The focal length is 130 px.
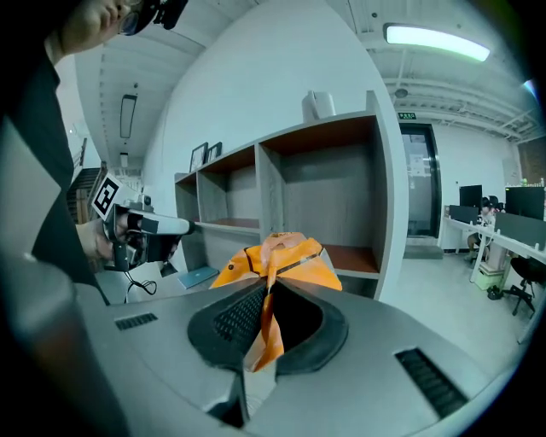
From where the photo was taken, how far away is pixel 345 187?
0.30 metres

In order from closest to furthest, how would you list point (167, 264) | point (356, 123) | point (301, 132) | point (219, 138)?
point (356, 123) → point (301, 132) → point (219, 138) → point (167, 264)

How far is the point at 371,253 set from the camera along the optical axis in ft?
0.84

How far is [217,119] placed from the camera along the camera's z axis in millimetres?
561

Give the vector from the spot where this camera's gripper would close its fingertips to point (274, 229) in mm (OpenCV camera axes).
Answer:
(13, -19, 239)

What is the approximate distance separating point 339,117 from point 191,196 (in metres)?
0.80

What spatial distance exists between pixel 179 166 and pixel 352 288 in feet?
4.21

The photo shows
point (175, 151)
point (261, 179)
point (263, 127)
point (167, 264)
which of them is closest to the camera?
point (261, 179)

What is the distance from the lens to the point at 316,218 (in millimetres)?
360

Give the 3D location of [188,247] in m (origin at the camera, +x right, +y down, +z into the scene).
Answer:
(-0.509, 0.190, 0.690)

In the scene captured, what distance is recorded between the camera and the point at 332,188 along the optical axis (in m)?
0.33

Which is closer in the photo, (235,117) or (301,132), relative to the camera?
(301,132)

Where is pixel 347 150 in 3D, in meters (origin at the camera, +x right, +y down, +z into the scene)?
(0.197, -0.172, 0.287)

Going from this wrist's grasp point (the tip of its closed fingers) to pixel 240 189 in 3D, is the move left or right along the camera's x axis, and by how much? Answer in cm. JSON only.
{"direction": "left", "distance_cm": 12.5}

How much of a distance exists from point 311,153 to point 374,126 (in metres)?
0.18

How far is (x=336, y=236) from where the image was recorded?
0.33 m

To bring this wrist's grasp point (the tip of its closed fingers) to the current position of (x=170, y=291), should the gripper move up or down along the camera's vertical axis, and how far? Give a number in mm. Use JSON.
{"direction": "down", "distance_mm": 341}

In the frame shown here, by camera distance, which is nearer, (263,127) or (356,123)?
(356,123)

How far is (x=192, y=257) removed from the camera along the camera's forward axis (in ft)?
2.33

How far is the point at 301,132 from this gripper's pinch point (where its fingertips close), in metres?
0.27

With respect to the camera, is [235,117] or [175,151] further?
[175,151]

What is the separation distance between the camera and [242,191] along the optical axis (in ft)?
1.68

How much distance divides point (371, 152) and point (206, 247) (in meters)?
0.89

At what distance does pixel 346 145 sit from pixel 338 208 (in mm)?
169

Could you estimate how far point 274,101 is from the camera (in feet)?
1.24

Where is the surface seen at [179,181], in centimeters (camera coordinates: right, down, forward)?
(-49.5, -18.8, 59.2)

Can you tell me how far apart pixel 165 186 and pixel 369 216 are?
1654 mm
